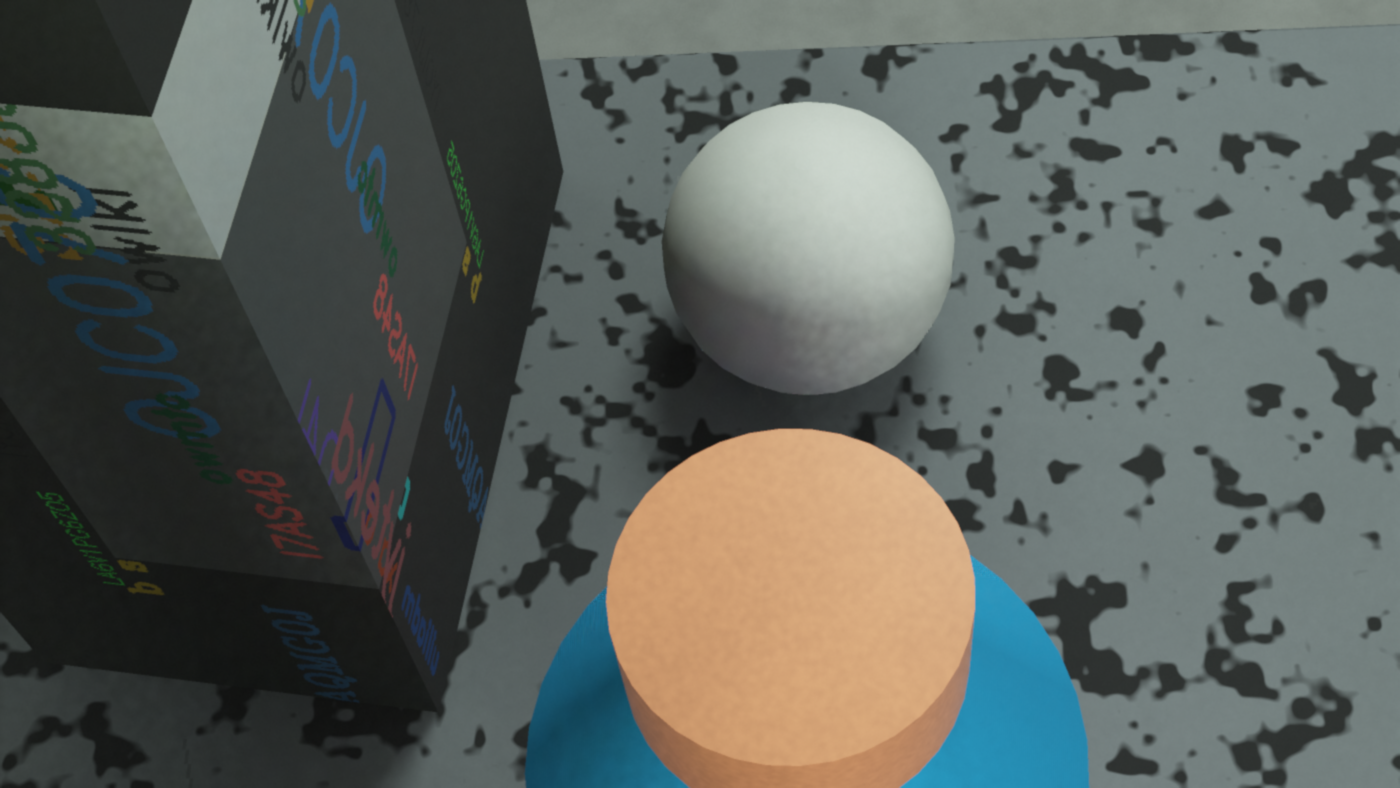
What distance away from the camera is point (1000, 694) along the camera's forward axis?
0.638ft

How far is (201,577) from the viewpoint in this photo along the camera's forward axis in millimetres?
279

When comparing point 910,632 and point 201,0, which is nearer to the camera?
point 910,632

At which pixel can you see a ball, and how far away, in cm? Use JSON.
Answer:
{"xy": [808, 248], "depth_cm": 29.7}

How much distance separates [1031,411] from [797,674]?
161 mm

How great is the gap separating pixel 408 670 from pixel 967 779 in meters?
0.12

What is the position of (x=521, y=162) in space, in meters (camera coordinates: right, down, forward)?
(-0.027, -0.035, 0.325)

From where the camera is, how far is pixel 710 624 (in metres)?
0.17

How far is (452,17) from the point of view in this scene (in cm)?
27.9

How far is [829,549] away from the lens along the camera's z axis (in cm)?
17.8

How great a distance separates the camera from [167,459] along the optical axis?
24.9cm

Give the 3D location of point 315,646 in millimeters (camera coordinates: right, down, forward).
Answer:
(-52, 34, 294)

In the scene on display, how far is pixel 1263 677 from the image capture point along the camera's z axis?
0.30 meters

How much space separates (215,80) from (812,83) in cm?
17.3

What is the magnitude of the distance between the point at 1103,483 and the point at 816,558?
0.496 feet

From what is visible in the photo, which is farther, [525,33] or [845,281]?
[525,33]

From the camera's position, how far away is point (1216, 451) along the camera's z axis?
0.32 m

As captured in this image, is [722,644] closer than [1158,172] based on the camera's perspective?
Yes
